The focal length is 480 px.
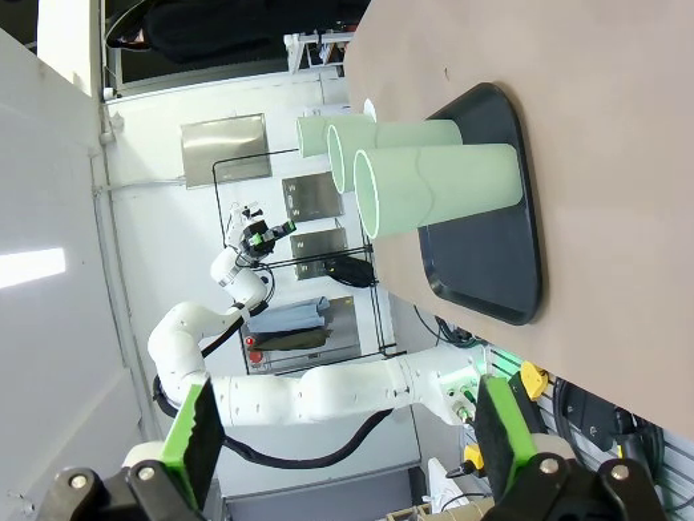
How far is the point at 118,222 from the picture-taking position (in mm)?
4135

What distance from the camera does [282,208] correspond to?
431.6 cm

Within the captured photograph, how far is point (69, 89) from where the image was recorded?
3.383 meters

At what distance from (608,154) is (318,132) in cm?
68.1

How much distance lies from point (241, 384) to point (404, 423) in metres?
4.054

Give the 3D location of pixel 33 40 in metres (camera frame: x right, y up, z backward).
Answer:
(-2.873, 2.029, -3.453)

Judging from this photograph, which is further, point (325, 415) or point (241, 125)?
point (241, 125)

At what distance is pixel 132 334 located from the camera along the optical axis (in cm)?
412.1

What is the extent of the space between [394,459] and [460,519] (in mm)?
4359

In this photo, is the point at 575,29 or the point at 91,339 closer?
the point at 575,29

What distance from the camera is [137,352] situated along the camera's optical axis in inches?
164.87

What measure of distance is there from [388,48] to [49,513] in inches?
32.97

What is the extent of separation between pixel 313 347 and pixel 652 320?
392.9 cm

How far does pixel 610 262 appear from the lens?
0.351 meters

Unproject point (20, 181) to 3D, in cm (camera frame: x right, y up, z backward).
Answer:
(-205.1, 49.9, -252.7)

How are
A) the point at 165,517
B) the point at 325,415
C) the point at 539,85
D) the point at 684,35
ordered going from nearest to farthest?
the point at 165,517 < the point at 684,35 < the point at 539,85 < the point at 325,415

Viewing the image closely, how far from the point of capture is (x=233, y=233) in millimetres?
1249

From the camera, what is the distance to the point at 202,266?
13.920ft

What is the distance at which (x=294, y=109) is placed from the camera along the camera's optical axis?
4298 mm

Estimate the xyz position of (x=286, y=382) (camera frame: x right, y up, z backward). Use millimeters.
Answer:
(-126, -254, -981)

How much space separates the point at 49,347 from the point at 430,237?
282.7cm

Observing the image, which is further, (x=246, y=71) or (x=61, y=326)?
(x=246, y=71)

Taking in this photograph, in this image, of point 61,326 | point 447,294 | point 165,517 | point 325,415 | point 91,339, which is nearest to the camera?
point 165,517
